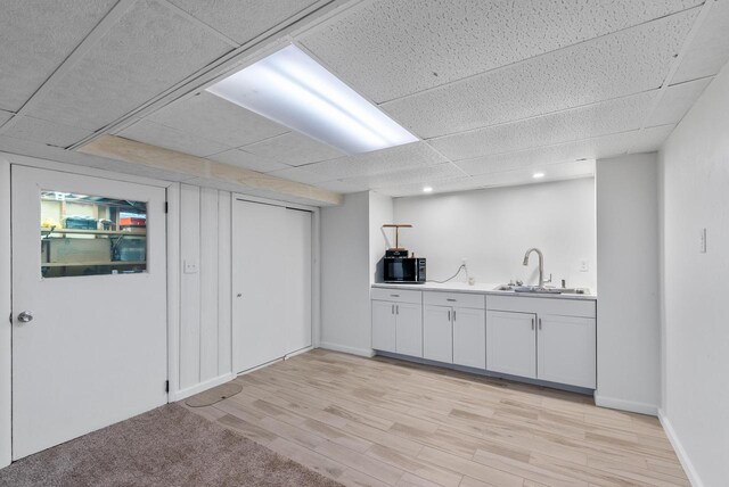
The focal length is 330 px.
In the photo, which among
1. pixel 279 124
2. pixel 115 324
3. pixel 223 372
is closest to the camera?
pixel 279 124

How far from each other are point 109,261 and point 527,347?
3980 mm

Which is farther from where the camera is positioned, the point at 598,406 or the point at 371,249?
the point at 371,249

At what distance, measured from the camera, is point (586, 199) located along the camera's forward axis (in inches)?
148

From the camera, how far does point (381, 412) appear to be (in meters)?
2.95

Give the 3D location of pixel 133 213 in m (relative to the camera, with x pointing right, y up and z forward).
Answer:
(-2.02, 0.26, 2.93)

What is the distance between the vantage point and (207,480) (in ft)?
6.84

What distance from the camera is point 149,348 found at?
9.89 feet

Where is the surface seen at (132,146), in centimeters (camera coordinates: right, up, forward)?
(-167, 70, 241)

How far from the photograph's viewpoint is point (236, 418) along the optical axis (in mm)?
2854

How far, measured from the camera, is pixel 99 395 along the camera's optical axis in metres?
2.68

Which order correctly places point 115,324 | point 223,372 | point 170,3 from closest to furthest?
1. point 170,3
2. point 115,324
3. point 223,372

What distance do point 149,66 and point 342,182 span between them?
8.79ft

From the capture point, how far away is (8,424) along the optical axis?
7.35ft

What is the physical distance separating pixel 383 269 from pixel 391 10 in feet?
12.4

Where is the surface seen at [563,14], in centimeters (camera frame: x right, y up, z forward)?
(69, 80, 117)

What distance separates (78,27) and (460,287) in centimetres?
389

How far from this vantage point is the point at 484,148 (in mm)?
2684

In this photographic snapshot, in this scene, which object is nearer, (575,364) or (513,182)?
(575,364)

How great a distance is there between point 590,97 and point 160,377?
3.92 m

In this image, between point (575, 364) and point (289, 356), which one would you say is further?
point (289, 356)

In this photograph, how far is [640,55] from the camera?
1414mm

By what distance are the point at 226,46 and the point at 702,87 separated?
229 centimetres
